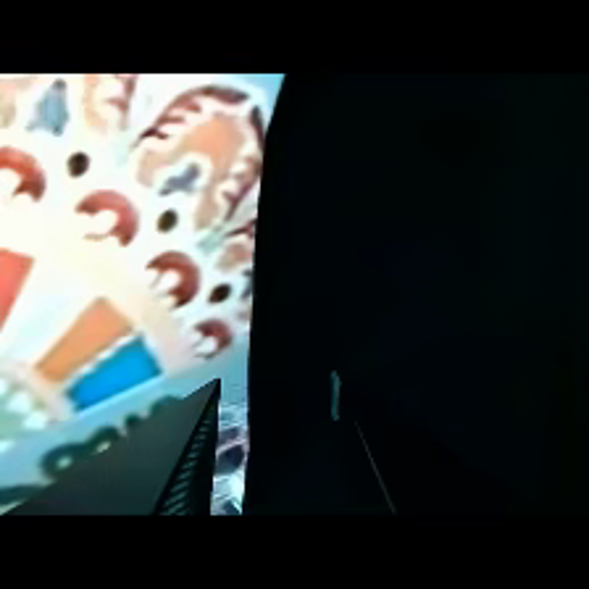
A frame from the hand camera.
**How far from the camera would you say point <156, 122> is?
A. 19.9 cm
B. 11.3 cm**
A

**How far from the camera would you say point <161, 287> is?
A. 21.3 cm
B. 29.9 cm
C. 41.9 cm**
A

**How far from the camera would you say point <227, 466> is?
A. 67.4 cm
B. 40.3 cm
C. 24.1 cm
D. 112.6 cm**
C

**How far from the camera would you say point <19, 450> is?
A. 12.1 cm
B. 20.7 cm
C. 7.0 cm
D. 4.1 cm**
B

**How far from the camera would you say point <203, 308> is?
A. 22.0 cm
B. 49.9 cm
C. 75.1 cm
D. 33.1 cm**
A

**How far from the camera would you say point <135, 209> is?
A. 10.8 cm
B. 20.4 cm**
B

